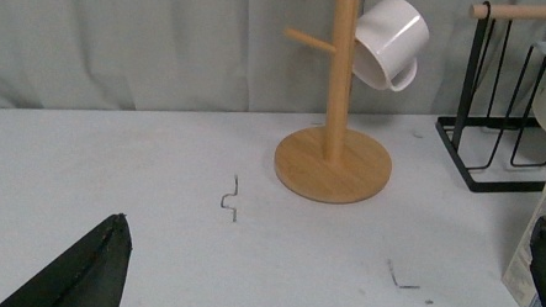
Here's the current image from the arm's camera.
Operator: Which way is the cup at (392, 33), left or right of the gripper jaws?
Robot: right
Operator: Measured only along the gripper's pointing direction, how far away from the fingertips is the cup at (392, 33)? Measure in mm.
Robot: 365mm
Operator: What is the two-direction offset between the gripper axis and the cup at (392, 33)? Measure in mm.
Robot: 102mm right and 96mm down
